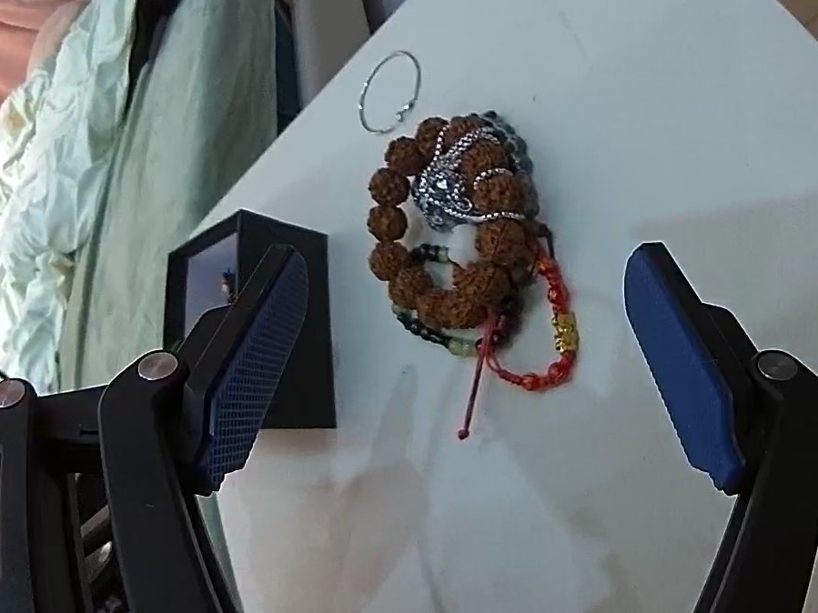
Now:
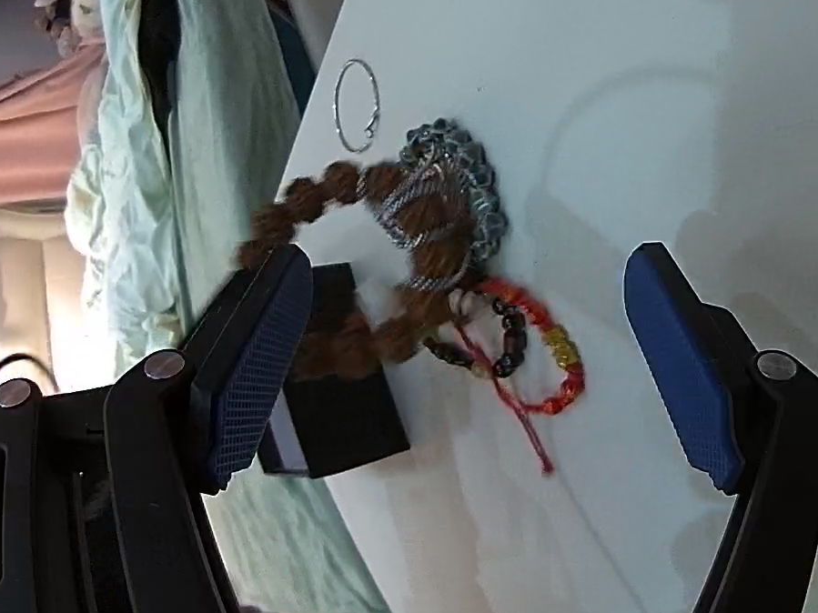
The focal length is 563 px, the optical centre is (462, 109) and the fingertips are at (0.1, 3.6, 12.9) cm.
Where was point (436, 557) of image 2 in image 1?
[323, 548]
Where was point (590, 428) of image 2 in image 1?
[563, 413]
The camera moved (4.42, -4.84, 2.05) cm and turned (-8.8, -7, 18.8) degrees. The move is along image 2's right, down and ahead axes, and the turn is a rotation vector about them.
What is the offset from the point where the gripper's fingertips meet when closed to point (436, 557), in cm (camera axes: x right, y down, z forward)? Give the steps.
Same point in image 1: (323, 548)
Lens distortion: too large to triangulate
Depth by eye ≈ 24.2 cm
Right of the camera ≈ -1.5 cm
Down from the camera ≈ 25.2 cm
From the fingertips = (right, down, depth) − fingertips = (-1.5, 25.2, 24.2) − (0.1, 3.6, 12.9) = (-1.6, 21.6, 11.3) cm
Would the fingertips close on that exact spot? no
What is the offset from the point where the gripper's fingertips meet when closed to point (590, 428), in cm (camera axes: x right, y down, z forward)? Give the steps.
Same point in image 1: (563, 413)
Lens distortion: too large to triangulate
Depth by eye ≈ 16.7 cm
Right of the camera ≈ 4.4 cm
Down from the camera ≈ 11.0 cm
From the fingertips = (right, down, depth) − fingertips = (4.4, 11.0, 16.7) − (0.1, 3.6, 12.9) = (4.3, 7.4, 3.8) cm
Would the fingertips close on that exact spot? no
